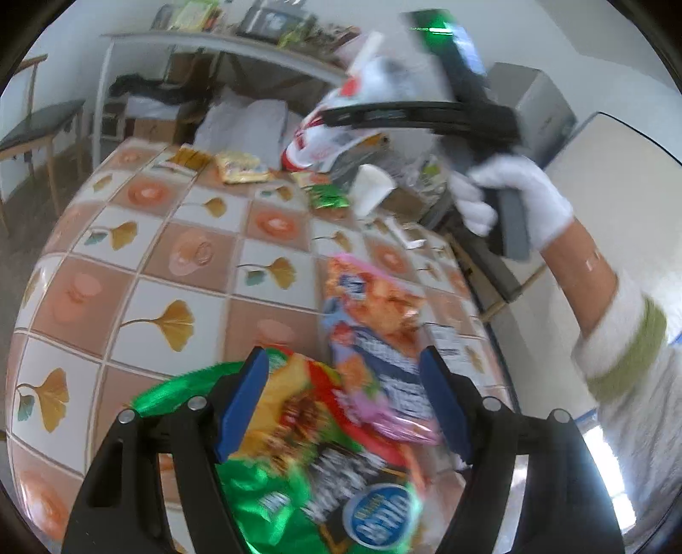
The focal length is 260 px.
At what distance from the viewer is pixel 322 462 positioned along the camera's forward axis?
0.500 ft

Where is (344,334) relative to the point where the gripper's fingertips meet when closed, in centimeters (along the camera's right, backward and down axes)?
(0.2, -8.8, 0.6)

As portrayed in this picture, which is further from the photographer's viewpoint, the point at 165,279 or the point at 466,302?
the point at 466,302

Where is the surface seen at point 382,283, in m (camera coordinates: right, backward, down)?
(0.049, -0.322, -0.004)

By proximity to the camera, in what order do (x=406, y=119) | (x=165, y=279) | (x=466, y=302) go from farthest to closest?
(x=466, y=302) > (x=165, y=279) > (x=406, y=119)

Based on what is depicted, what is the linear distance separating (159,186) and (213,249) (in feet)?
0.508

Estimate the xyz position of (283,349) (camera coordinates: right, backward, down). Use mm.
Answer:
(-49, -209, 52)

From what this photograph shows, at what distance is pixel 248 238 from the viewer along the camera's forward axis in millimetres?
313

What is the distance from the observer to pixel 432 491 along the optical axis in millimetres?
189

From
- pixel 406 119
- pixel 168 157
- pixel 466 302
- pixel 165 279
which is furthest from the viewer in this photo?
pixel 466 302

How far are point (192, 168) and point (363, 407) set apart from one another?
41.9 cm

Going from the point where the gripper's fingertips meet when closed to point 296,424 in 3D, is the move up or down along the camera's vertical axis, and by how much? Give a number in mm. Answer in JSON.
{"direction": "down", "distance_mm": 66}

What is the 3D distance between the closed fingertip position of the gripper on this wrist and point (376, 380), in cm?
8.8

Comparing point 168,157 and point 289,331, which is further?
point 168,157

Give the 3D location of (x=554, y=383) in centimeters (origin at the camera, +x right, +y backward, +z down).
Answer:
(108.0, -94.1, 49.3)

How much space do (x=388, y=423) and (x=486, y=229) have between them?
0.614ft

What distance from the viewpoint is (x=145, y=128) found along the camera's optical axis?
0.741 meters

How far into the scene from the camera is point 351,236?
431mm

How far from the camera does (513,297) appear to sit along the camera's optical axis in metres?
0.885

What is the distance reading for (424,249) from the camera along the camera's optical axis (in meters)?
0.543

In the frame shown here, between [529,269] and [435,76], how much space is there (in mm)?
1546

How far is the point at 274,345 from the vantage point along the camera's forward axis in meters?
0.234

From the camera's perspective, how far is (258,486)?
0.124 m

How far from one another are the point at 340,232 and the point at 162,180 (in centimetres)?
30.1

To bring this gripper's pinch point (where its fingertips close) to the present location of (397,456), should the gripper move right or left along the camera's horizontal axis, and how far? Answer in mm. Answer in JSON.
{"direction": "right", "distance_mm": 45}

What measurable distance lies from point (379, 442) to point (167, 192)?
39.1 cm

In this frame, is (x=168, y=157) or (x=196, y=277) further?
(x=168, y=157)
